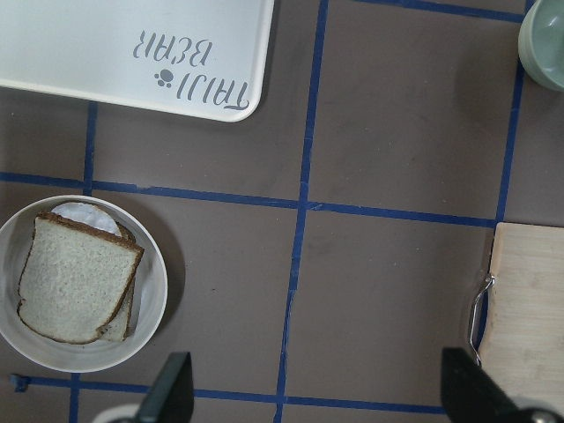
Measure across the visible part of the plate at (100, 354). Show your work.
Real size: about 19.8 cm
Edges: (83, 196), (83, 372)
Apparent size = 372 - 196 = 176 px
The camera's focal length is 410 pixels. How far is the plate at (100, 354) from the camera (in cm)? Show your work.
Distance = focal length * real size / apparent size = 410 * 19.8 / 176 = 46.1 cm
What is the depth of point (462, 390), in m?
0.129
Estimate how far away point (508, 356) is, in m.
0.488
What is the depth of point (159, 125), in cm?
45.6
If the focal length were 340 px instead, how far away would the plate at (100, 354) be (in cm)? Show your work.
Distance = focal length * real size / apparent size = 340 * 19.8 / 176 = 38.2 cm
